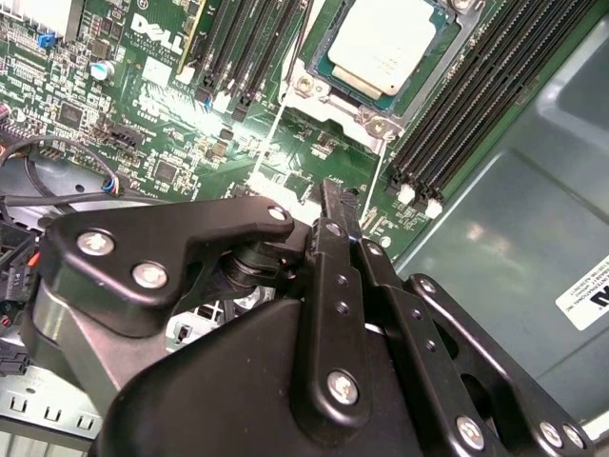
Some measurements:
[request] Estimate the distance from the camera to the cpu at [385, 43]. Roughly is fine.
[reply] 18 cm.
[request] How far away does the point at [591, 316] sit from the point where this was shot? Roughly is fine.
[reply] 13 cm.
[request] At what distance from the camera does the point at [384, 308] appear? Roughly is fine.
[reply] 10 cm.
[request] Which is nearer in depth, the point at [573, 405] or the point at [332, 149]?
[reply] The point at [573, 405].
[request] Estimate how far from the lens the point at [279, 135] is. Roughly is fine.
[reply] 22 cm.
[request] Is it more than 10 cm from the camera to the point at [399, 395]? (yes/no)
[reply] No.
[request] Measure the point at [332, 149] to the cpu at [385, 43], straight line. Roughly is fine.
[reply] 6 cm.
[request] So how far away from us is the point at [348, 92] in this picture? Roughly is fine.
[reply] 20 cm.
